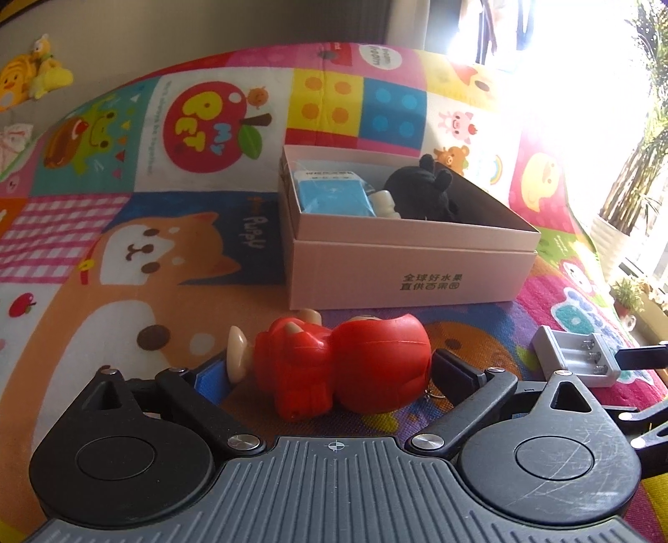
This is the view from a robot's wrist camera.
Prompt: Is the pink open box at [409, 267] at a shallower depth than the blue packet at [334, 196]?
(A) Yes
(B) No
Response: (A)

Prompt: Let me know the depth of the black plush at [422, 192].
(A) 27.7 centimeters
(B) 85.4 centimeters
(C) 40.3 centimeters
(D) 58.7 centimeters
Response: (A)

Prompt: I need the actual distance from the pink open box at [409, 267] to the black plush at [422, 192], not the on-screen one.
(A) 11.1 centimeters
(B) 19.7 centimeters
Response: (A)

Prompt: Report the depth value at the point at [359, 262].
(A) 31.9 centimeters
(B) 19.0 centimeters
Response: (B)

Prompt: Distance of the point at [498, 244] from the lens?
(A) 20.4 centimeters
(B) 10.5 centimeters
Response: (A)

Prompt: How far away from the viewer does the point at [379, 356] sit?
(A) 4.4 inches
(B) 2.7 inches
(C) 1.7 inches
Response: (A)

